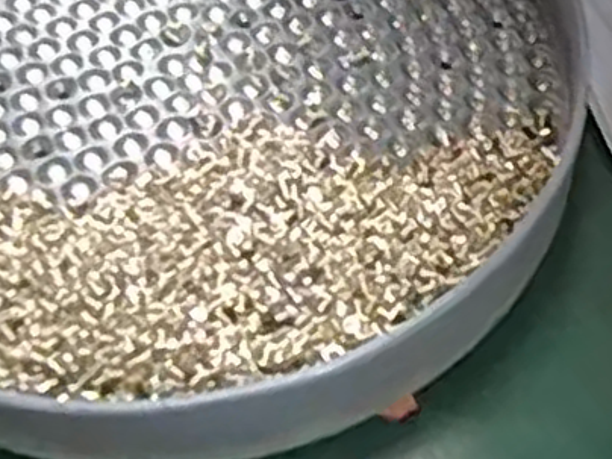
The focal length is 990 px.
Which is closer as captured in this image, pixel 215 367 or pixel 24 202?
pixel 215 367

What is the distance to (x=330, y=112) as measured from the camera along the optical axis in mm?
146

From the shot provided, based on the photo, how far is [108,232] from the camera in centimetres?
13.4

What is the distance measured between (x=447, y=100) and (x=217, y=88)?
1.36 inches

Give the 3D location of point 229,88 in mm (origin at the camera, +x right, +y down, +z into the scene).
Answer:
(-11, -21, 150)

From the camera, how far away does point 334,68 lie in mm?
151

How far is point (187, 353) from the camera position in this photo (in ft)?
0.396

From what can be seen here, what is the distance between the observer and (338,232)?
13.1cm

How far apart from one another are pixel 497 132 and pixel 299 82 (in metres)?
0.031

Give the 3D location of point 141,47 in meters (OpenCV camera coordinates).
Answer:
(-0.025, -0.028, 0.156)

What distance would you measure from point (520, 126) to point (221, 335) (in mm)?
53

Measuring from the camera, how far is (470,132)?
0.142 meters

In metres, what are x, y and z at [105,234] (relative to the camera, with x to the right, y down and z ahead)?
(-0.026, 0.000, 0.134)

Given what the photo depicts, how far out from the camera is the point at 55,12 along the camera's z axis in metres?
0.162

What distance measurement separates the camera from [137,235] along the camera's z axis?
13.4cm

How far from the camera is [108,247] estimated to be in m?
0.132

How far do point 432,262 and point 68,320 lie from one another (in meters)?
0.045

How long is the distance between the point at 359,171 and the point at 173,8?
0.045m
